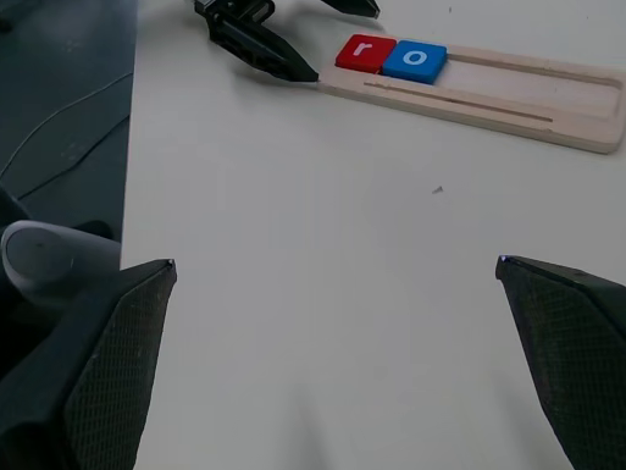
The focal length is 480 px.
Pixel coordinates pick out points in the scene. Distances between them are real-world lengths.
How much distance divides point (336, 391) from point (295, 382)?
0.051ft

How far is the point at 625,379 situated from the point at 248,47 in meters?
0.27

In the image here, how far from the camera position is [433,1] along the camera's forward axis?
12.68 inches

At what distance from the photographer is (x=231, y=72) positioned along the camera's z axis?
31.0 cm

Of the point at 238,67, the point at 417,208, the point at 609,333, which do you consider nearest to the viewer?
the point at 609,333

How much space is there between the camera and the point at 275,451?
169 mm

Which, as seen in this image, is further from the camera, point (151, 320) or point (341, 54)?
point (341, 54)

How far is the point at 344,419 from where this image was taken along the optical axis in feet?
0.57

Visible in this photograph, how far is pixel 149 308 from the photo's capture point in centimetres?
8.5

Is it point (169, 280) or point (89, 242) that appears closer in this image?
point (169, 280)

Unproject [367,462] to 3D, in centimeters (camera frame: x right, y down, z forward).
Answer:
(1.8, 7.7, 16.4)

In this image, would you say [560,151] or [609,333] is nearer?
[609,333]

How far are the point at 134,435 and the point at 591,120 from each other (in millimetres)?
240

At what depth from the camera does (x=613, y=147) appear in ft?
0.74

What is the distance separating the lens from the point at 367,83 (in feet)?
0.91

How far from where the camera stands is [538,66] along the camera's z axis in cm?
25.9

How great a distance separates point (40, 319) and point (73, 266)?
0.05 m

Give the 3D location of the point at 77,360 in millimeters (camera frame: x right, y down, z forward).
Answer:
(-31, 17, 62)

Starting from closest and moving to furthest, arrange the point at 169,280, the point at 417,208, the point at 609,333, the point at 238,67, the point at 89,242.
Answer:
the point at 609,333 → the point at 169,280 → the point at 417,208 → the point at 238,67 → the point at 89,242

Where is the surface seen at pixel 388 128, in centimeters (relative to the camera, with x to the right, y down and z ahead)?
(4.0, -5.7, 26.1)

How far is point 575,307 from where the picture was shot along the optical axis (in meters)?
0.08

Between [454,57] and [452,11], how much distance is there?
56 mm

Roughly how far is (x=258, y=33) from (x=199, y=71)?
56 millimetres
